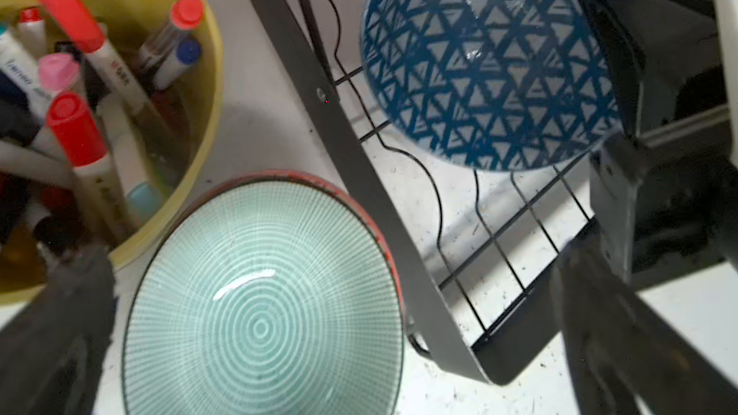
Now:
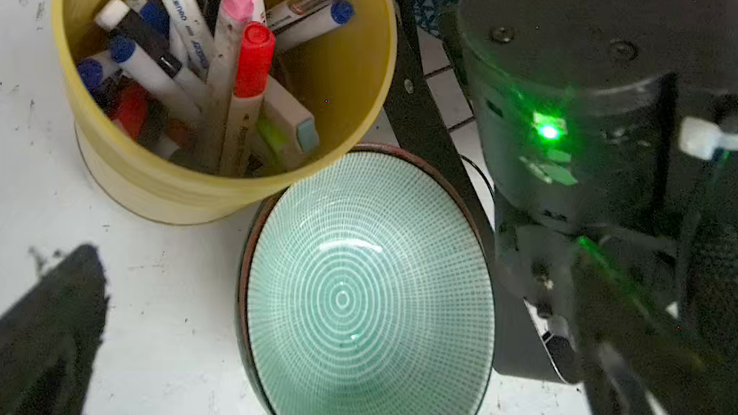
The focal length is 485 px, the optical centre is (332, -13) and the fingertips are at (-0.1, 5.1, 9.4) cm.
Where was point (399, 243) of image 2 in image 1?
[316, 263]
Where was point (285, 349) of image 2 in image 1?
[193, 396]
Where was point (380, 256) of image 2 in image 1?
[299, 278]
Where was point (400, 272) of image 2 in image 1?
[320, 291]
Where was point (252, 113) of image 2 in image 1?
[104, 175]
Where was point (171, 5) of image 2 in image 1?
[11, 71]
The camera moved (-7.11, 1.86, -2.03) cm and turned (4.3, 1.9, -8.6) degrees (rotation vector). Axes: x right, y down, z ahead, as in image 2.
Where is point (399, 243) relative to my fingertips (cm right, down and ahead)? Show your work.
Match in image 1: (316, 263)
Lens distortion: small
With the camera's turn undone = (316, 263) rotated by (-4.3, -1.9, 8.6) degrees = (253, 307)
Shift in x = 253 − 399 = -146 px
Pixels from centre = 253 − 332 = -79 px
Depth = (focal length × move right − pixels from centre × move ahead) / shift = (485 × (-7.11) − (-79) × (-2.03)) / (-146) = (-3448.35 − 160.37) / (-146) = -3608.72 / (-146) = 24.7 cm
Right of the camera ≈ 3.4 cm
Down from the camera ≈ 12.2 cm
From the fingertips = (right, down, depth) − fingertips = (3.4, 12.2, 24.7) − (-0.1, 5.1, 9.4) = (3.5, 7.1, 15.3) cm
Between the fingers? no
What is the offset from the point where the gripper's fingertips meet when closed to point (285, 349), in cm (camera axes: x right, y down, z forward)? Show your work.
Match in image 1: (193, 396)
Lens distortion: small
With the camera's turn undone = (193, 396) rotated by (-4.3, -1.9, 8.6) degrees = (97, 439)
Shift in x = 97 − 285 = -188 px
Pixels from centre = 97 − 332 = -235 px
Depth = (focal length × move right − pixels from centre × move ahead) / shift = (485 × (-7.11) − (-235) × (-2.03)) / (-188) = (-3448.35 − 477.05) / (-188) = -3925.4 / (-188) = 20.9 cm
Right of the camera ≈ -2.0 cm
Down from the camera ≈ 14.6 cm
From the fingertips = (right, down, depth) − fingertips = (-2.0, 14.6, 20.9) − (-0.1, 5.1, 9.4) = (-1.9, 9.5, 11.5) cm
Between the fingers? no
